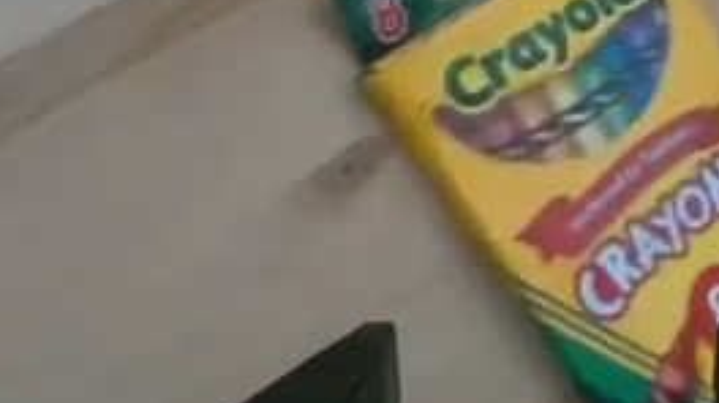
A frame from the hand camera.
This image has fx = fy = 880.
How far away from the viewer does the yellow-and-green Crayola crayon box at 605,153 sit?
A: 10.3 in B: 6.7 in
B
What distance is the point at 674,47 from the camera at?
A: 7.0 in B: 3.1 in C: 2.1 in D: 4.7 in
A
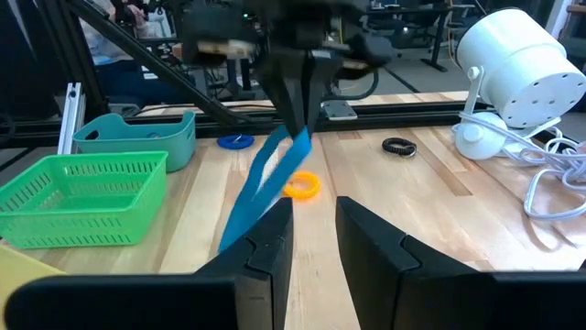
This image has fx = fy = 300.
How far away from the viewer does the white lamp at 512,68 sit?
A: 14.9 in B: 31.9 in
A
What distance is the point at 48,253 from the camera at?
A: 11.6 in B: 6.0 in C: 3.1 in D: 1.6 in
A
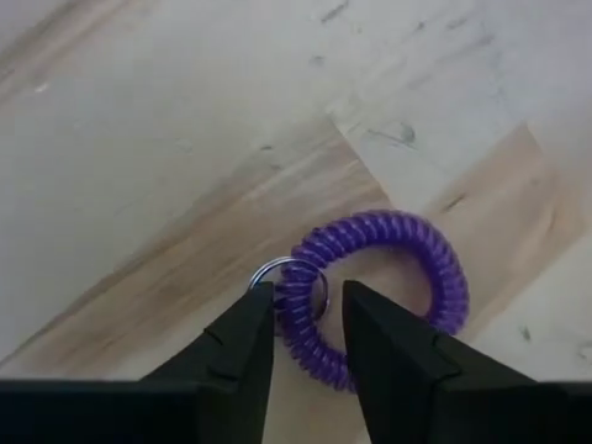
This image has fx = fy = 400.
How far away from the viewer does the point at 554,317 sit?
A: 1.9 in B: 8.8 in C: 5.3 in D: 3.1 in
C
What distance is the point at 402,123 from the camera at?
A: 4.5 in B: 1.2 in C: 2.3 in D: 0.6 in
A
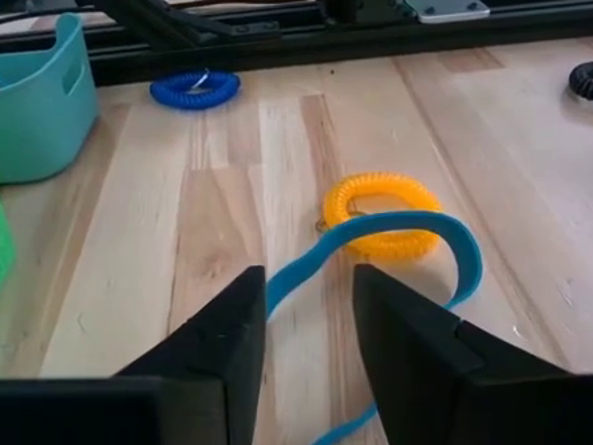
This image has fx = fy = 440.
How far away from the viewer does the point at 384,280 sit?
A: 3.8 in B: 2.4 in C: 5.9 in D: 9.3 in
A
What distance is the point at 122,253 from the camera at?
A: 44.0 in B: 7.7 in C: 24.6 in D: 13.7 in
B
